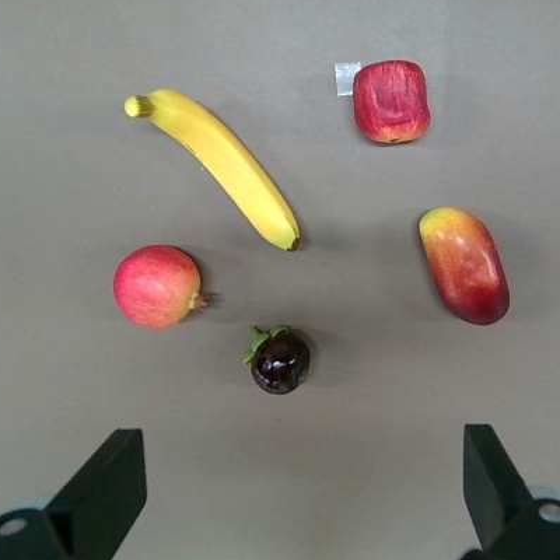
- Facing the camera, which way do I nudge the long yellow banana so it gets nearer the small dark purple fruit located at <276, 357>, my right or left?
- left
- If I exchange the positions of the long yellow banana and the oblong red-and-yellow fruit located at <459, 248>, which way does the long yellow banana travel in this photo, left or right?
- right
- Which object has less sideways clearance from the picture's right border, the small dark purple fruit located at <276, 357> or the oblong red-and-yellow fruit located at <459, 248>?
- the oblong red-and-yellow fruit
